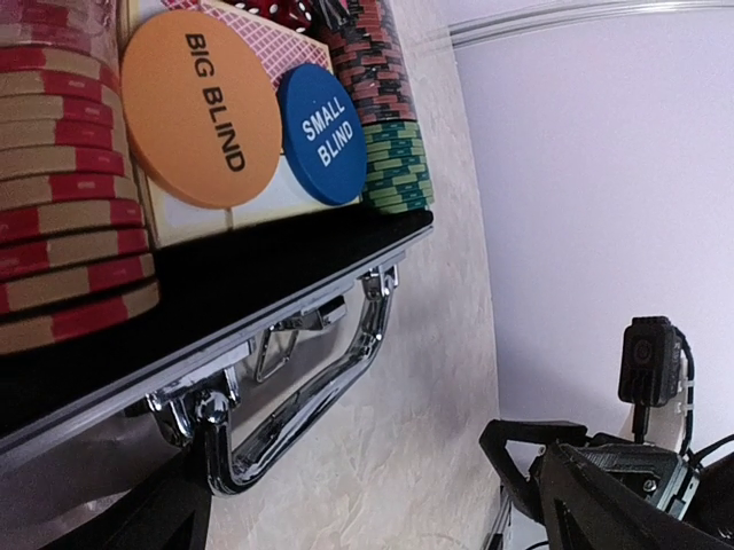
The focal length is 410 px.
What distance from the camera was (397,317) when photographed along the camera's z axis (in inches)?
9.09

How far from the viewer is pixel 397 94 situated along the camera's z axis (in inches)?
5.87

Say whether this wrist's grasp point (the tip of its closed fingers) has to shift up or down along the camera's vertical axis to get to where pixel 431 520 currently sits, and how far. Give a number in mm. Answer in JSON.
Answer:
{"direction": "down", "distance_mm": 124}

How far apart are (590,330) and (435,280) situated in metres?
0.335

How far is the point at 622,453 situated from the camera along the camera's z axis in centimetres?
15.6

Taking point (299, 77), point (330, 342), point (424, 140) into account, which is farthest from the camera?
point (424, 140)

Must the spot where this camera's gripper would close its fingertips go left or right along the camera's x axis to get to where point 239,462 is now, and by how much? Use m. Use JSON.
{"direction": "left", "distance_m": 0.037}

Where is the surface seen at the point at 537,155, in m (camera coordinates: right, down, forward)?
(0.244, -0.174, 0.533)

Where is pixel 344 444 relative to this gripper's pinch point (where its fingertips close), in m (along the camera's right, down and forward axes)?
(-0.012, 0.023, 0.073)

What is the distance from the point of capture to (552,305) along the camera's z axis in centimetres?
52.6

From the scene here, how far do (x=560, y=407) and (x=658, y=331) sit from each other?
37.7 cm

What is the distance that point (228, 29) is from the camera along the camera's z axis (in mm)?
85

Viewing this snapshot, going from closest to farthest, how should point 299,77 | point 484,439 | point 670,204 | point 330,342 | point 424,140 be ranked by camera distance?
point 299,77
point 330,342
point 484,439
point 424,140
point 670,204

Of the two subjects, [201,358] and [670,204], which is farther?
[670,204]

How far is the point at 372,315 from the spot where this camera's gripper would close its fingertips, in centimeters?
7.4

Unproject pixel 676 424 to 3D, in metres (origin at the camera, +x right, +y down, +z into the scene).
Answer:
(0.184, 0.089, 0.182)

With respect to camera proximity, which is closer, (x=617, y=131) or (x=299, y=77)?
(x=299, y=77)

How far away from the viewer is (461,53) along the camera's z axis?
1.898ft

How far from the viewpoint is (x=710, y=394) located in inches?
16.30

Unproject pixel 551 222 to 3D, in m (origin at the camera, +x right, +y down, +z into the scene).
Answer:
(0.256, -0.074, 0.526)

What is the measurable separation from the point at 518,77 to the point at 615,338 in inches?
16.15

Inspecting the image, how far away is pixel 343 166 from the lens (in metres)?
0.131

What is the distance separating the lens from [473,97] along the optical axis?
572 millimetres

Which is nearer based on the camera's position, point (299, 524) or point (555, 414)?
point (299, 524)

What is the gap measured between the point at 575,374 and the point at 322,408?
1.619 feet

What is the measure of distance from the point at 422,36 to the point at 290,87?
0.341 metres

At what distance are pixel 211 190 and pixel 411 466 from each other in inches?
8.25
